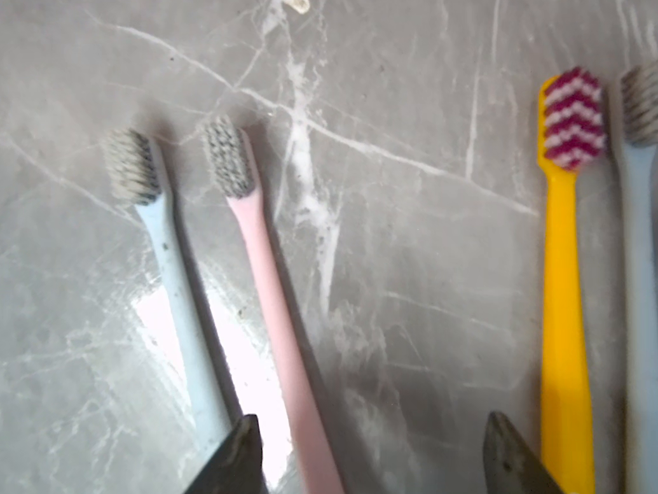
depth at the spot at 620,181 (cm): 11
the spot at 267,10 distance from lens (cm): 13
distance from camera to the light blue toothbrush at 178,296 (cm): 13
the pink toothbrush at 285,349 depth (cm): 12
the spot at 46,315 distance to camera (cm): 14
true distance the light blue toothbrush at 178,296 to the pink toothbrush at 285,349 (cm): 3
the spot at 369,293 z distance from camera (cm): 12
